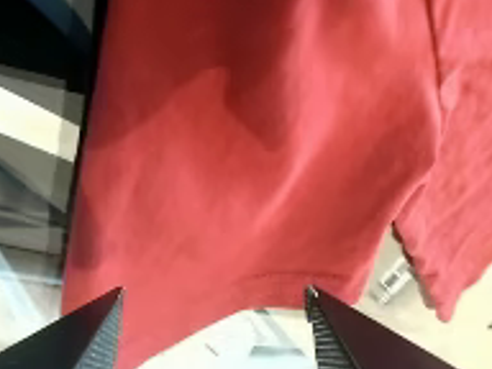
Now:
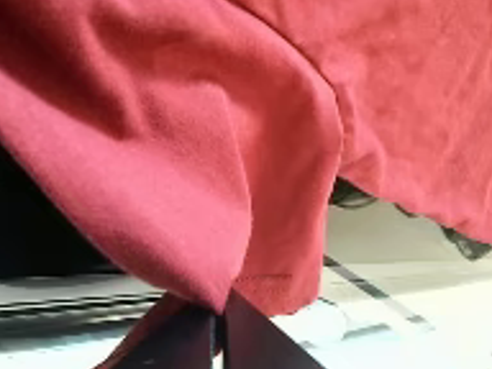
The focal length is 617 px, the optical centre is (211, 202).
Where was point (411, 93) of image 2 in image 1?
[465, 140]
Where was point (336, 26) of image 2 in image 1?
[466, 52]
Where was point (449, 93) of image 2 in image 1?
[485, 152]
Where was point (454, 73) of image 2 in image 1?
out of view
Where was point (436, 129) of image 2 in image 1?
[461, 181]
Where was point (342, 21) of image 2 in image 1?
[471, 49]
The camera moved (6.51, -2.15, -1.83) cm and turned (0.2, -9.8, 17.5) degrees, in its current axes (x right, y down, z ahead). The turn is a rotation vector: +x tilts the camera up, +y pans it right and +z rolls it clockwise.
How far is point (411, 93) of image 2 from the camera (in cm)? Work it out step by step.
Same point in image 1: (465, 140)
Lens distortion: small
Corrected for the turn = (465, 140) rotated by (-0.2, 9.8, -17.5) degrees = (563, 40)
Parallax in x = 563 - 411 = 152 px
Pixels from centre = 563 - 211 = 352 px
Depth = (focal length * move right - pixels from centre * move ahead) / parallax = (617 * 6.51 - 352 * (-1.83)) / 152 = (4016.67 - (-644.16)) / 152 = 4660.83 / 152 = 30.7 cm
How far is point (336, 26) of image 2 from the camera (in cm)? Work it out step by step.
Same point in image 1: (466, 52)
Lens distortion: small
Corrected for the turn = (466, 52) rotated by (-0.2, 9.8, -17.5) degrees = (534, -51)
Parallax in x = 534 - 336 = 198 px
Pixels from centre = 534 - 211 = 323 px
Depth = (focal length * move right - pixels from centre * move ahead) / parallax = (617 * 6.51 - 323 * (-1.83)) / 198 = (4016.67 - (-591.09)) / 198 = 4607.76 / 198 = 23.3 cm
